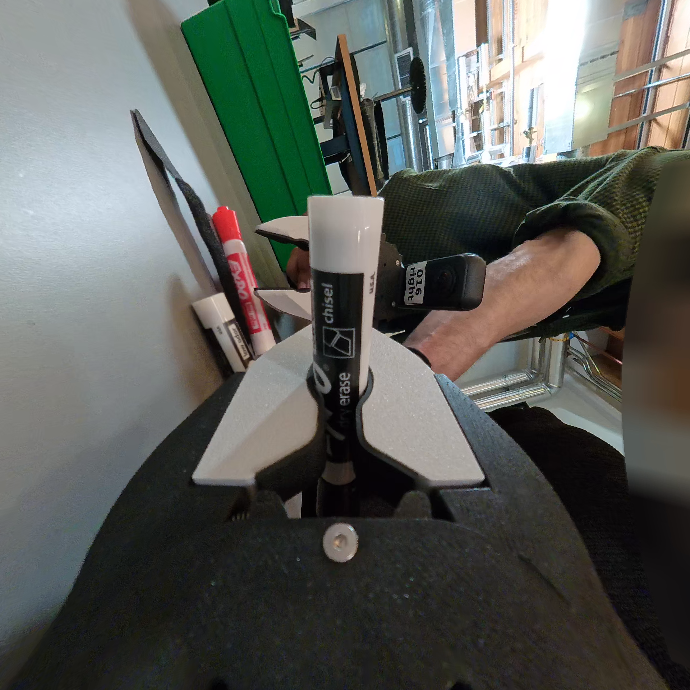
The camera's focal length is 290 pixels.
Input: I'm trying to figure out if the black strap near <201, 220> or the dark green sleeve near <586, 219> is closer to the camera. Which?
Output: the black strap
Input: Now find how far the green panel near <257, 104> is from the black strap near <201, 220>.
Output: around 229 millimetres
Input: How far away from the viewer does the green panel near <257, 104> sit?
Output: around 320 millimetres
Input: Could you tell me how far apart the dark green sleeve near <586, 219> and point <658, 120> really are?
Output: around 3277 millimetres
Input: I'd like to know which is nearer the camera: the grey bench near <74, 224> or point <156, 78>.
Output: the grey bench near <74, 224>
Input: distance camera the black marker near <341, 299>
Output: around 70 millimetres
